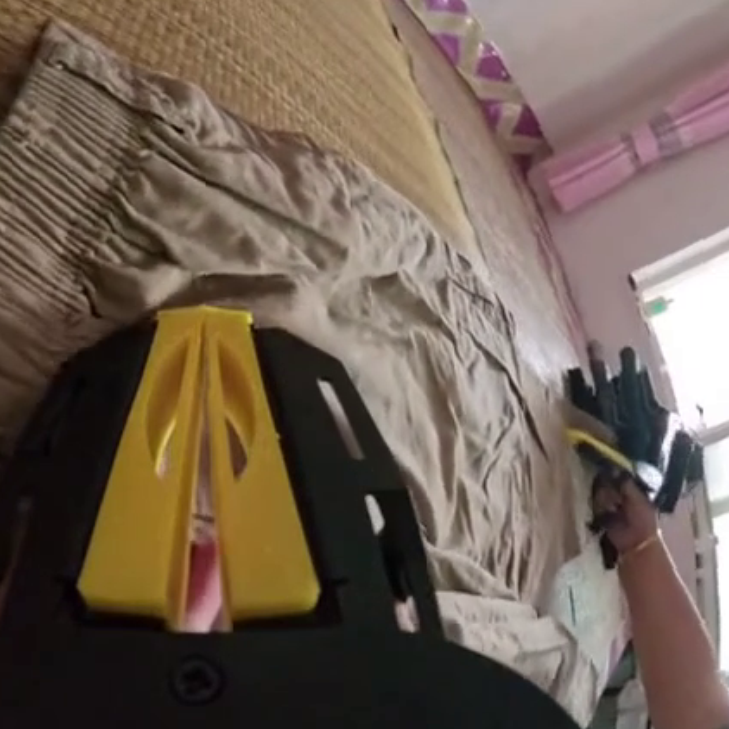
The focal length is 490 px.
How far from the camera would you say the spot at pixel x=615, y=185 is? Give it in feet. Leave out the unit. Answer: 8
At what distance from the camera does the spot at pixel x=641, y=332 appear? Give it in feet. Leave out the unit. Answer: 7
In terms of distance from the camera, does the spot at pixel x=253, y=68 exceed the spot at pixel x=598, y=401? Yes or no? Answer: no
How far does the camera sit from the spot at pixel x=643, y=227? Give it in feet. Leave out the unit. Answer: 7
